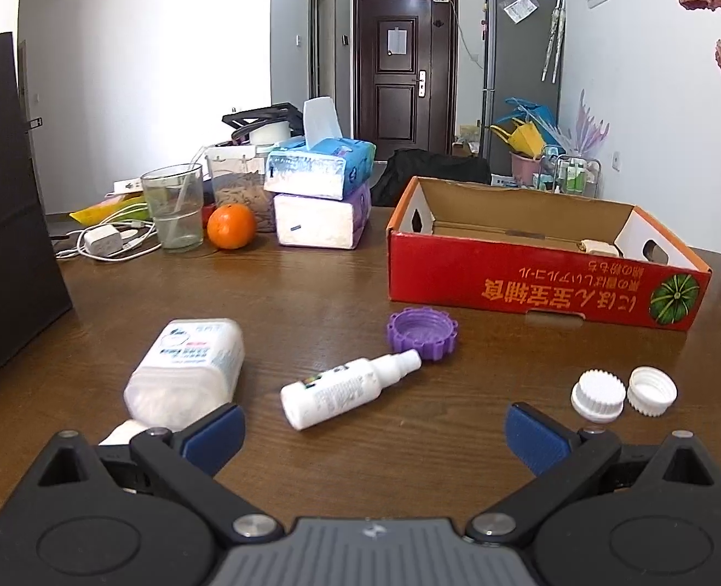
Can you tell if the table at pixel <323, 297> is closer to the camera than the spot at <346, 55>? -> Yes.
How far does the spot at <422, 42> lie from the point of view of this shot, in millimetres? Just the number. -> 3831
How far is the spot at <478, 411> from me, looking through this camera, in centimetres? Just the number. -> 25.1
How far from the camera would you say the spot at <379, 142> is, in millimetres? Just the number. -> 4475
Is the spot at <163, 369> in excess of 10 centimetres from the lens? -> Yes.
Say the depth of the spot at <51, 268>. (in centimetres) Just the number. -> 34.3
